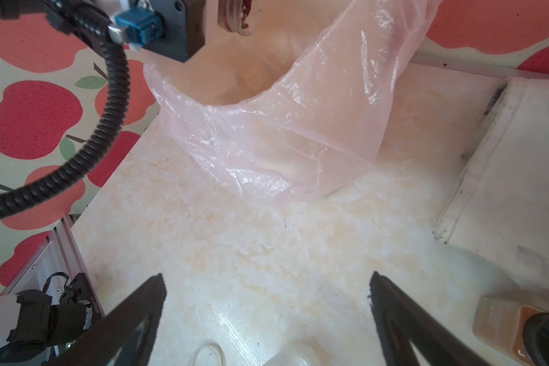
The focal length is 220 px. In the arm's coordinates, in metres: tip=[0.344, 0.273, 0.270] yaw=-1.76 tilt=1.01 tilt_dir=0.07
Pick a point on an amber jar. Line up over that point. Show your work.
Amber jar: pixel (503, 327)
Spot straight below the gripper: (334, 291)
Gap right in the picture ≈ 0.151 m
Gap up in the picture ≈ -0.026 m
Picture right, in the arm's axes = (cos(yaw), sin(yaw)) = (cos(-1.76), sin(-1.76)) = (-0.188, -0.982)
Picture up, in the arm's axes = (-sin(yaw), cos(yaw)) = (0.982, -0.188)
Move = gap right × picture right + gap up × picture up = 0.151 × (-0.188, -0.982) + (-0.026) × (0.982, -0.188) = (-0.054, -0.143) m
Goal = tip + move = (0.344, 0.273) + (-0.054, -0.143) = (0.290, 0.130) m
Length of the move = √((-0.054)² + (-0.143)²) = 0.153 m
Lined up already (within 0.02 m)? 0.153 ≥ 0.02, so no
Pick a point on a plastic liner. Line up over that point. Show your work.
Plastic liner: pixel (290, 139)
Spot straight below the gripper: (334, 291)
Gap right in the picture ≈ 0.010 m (measured in the arm's xy plane; from this camera angle, the point appears left of the landing spot)
Gap up in the picture ≈ 0.078 m
Picture right, in the arm's axes = (cos(yaw), sin(yaw)) = (cos(-1.76), sin(-1.76)) = (-0.188, -0.982)
Picture up, in the arm's axes = (-sin(yaw), cos(yaw)) = (0.982, -0.188)
Move = gap right × picture right + gap up × picture up = 0.010 × (-0.188, -0.982) + 0.078 × (0.982, -0.188) = (0.075, -0.024) m
Goal = tip + move = (0.344, 0.273) + (0.075, -0.024) = (0.419, 0.249) m
Length of the move = √(0.075² + (-0.024)²) = 0.079 m
Lined up already (within 0.02 m)? 0.079 ≥ 0.02, so no
